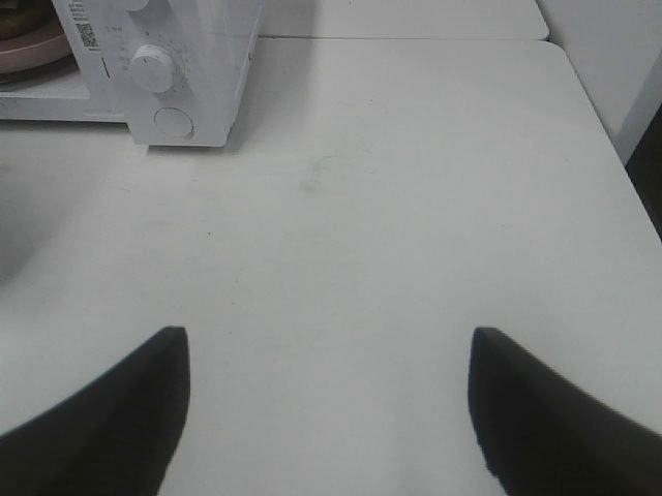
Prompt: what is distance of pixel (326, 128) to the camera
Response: about 56 cm

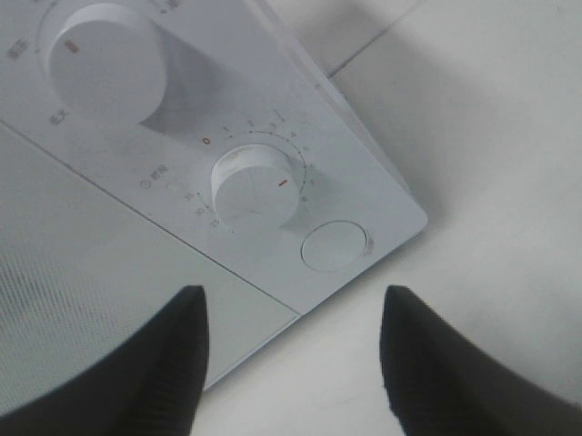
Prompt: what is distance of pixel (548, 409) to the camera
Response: about 7 cm

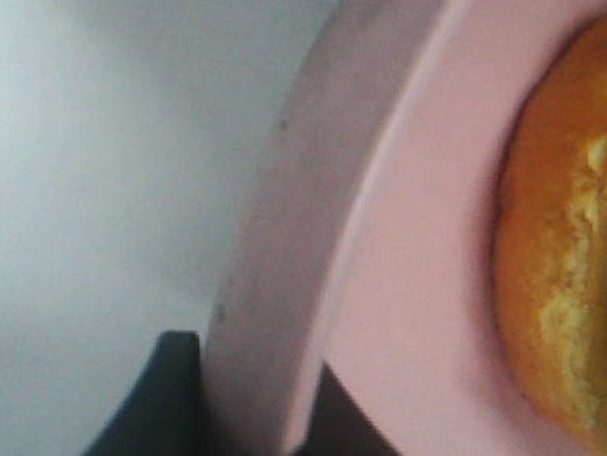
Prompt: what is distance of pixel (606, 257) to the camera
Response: about 15 cm

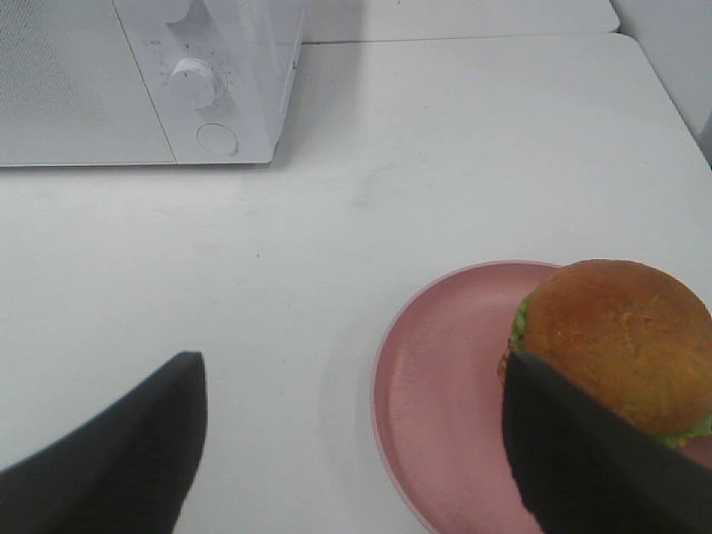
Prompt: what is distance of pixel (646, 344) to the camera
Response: about 28 cm

